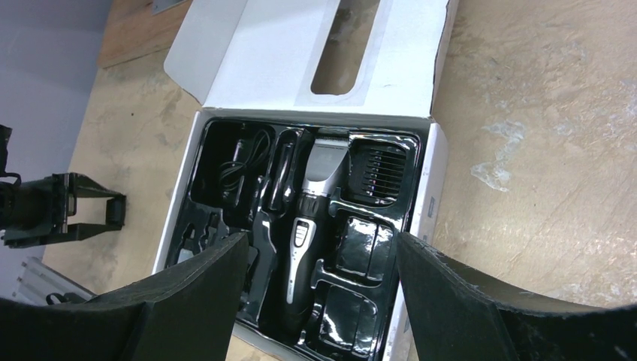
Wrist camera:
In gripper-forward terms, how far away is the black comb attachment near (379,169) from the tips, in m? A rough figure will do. 0.11 m
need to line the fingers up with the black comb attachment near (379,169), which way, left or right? right
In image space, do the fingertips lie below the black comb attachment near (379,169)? yes
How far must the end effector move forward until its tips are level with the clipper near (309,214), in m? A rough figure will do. 0.09 m
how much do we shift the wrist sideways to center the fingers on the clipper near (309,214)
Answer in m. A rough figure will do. 0.01 m to the left
